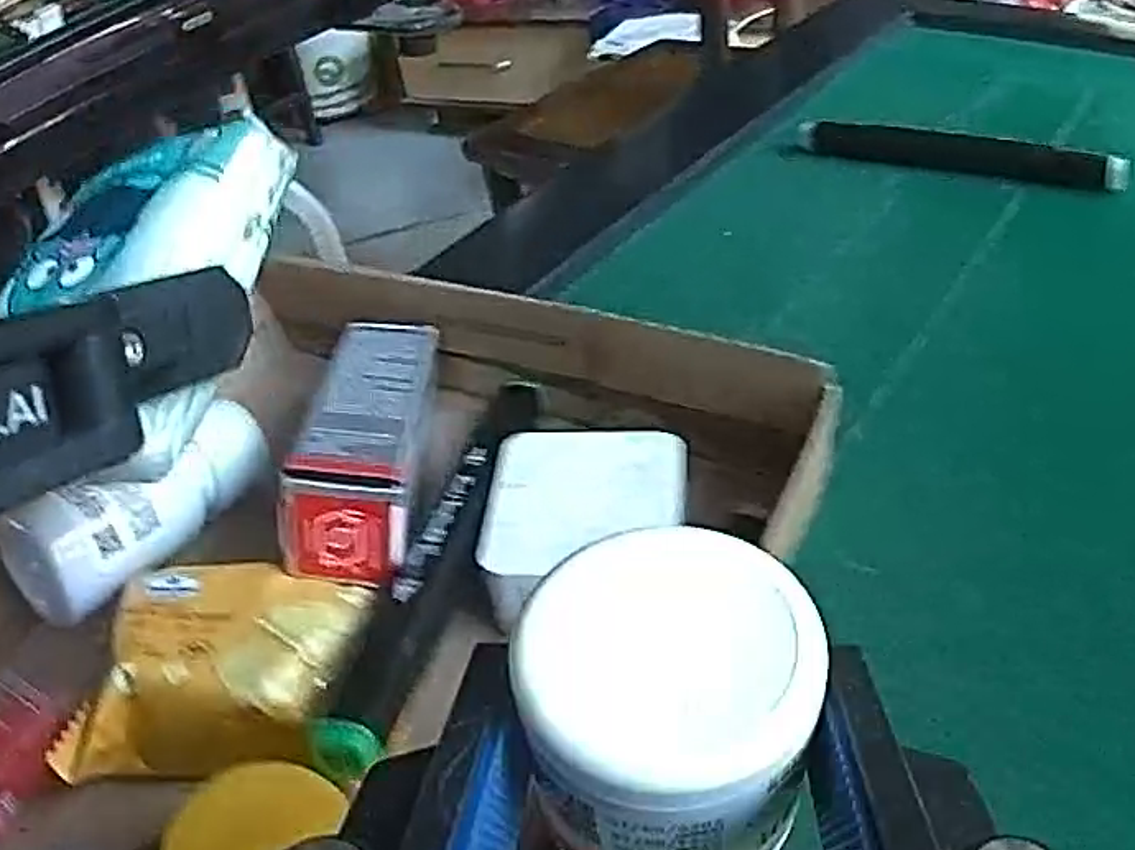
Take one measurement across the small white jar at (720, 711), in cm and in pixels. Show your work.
Real size ≈ 3.2 cm
Opposite edges: (532, 759), (828, 684)
Apparent size = √((828 - 532)² + (759 - 684)²) = 305 px
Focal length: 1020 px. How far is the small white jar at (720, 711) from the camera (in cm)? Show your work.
Depth = focal length · real size / apparent size = 1020 · 3.2 / 305 = 10.7 cm
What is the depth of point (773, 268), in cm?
37.1
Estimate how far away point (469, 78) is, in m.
2.493
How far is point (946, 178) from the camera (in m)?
0.418
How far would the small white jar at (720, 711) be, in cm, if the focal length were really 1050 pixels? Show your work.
Depth = focal length · real size / apparent size = 1050 · 3.2 / 305 = 11.0 cm
